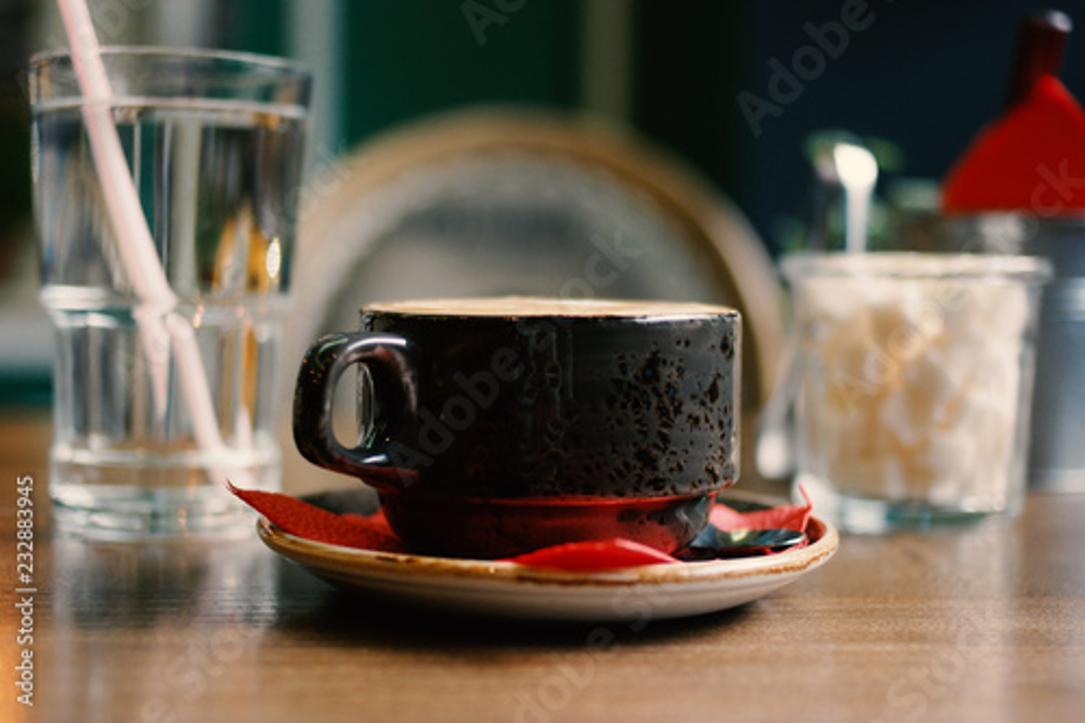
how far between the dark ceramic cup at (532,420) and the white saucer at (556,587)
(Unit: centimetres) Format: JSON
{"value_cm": 4.7}

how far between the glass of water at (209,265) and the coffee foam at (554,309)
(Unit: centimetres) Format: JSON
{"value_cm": 14.4}

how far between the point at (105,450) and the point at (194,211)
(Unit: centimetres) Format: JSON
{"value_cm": 7.9}

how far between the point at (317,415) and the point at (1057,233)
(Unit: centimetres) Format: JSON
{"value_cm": 33.6}

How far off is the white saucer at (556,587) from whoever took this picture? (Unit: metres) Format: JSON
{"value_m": 0.465}

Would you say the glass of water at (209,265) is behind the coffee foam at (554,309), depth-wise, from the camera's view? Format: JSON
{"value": true}

